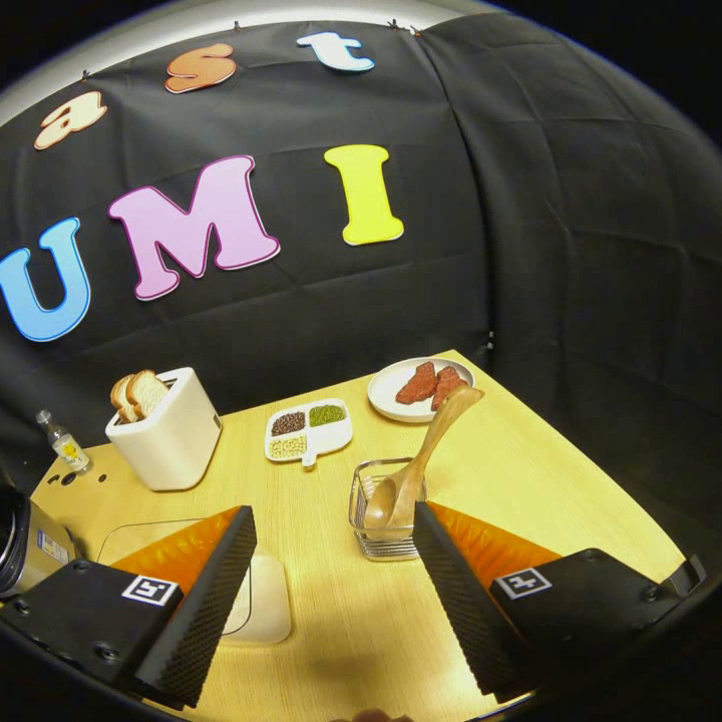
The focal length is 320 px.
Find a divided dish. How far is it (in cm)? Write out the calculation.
Position in the image: (308, 431)
Endpoints: (263, 446), (351, 423)
Size in the image = sqrt((351 - 263)^2 + (446 - 423)^2) = 91 px
Actual size: about 16.0 cm
Depth = focal length * actual size / size in the image = 320 * 16.0 / 91 = 56.3 cm
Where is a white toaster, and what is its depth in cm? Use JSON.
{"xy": [167, 436], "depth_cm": 44.3}
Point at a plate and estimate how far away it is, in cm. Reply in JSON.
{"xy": [388, 396], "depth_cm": 60.6}
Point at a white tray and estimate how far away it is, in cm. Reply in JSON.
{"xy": [274, 607], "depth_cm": 24.0}
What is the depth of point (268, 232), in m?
0.649
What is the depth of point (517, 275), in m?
0.776
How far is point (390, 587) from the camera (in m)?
0.257
